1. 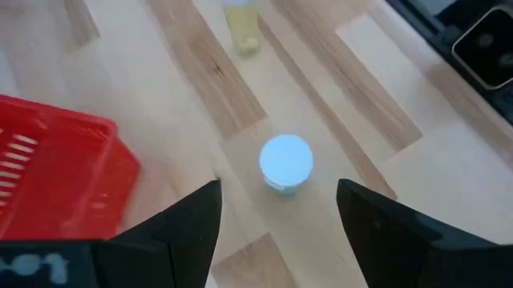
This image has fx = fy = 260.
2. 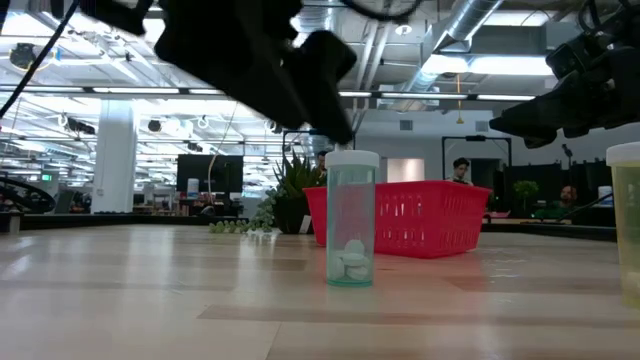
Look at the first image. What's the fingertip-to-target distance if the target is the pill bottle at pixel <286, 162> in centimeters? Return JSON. {"value_cm": 2.1}
